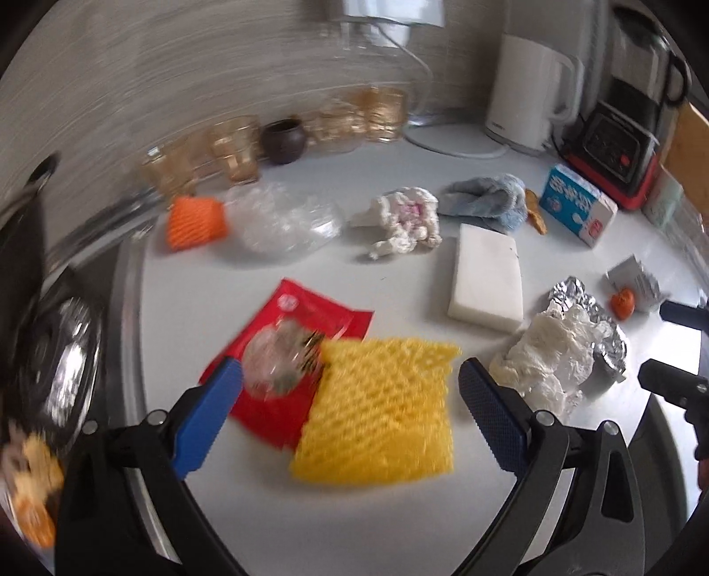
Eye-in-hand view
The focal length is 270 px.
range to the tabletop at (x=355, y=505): 5.0 inches
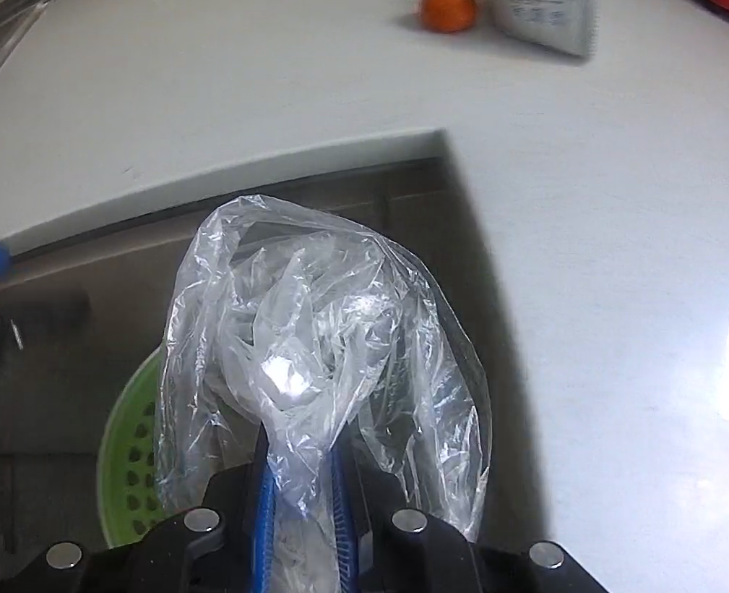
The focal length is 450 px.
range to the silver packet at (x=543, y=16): 7.7 inches
